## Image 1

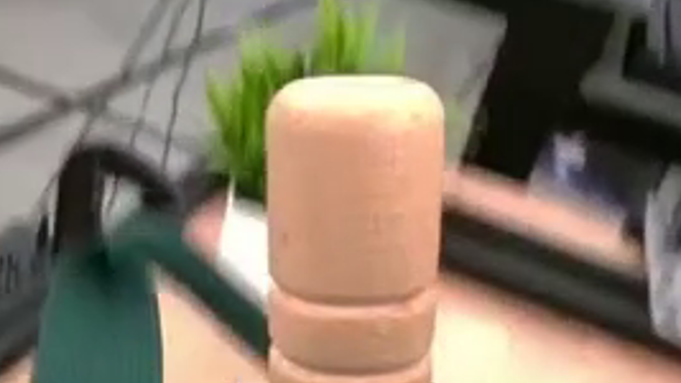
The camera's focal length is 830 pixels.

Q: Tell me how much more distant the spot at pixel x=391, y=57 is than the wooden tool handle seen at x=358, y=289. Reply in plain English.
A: 32.0 cm farther.
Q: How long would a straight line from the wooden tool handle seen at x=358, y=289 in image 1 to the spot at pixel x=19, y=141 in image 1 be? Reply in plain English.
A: 252.4 cm or so.
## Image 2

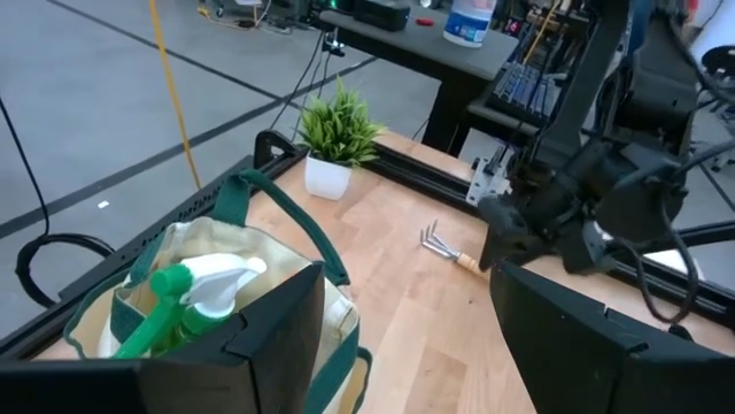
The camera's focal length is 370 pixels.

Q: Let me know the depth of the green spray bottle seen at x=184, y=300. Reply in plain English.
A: 19.8 cm, roughly.
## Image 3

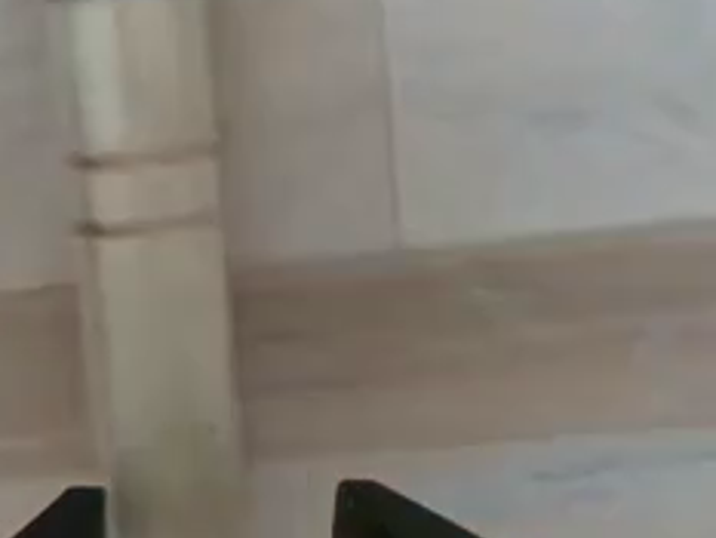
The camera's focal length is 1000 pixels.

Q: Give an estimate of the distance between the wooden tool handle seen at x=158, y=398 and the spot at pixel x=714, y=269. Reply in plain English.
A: 6.4 cm or so.
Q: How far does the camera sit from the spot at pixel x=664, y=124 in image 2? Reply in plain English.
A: The camera is 34.2 cm from the spot at pixel x=664, y=124 in image 2.
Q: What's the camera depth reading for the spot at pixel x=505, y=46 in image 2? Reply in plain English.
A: Approximately 110.6 cm.
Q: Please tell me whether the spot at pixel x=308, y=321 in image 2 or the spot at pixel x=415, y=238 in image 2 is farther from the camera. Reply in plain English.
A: the spot at pixel x=415, y=238 in image 2
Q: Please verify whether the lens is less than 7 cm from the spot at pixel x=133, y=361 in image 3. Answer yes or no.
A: No
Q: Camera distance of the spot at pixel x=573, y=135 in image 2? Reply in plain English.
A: 52.3 cm, roughly.
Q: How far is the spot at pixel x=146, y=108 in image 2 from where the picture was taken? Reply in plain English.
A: The camera is 230.2 cm from the spot at pixel x=146, y=108 in image 2.
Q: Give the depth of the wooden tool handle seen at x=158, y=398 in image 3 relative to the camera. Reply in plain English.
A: 10.4 cm.
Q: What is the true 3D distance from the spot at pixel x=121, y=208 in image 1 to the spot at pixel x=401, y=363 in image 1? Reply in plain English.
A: roughly 42.3 cm
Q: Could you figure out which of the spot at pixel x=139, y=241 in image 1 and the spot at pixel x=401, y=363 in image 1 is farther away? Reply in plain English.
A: I think the spot at pixel x=139, y=241 in image 1.
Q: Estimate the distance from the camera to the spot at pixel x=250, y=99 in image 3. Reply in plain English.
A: 11.4 cm, roughly.
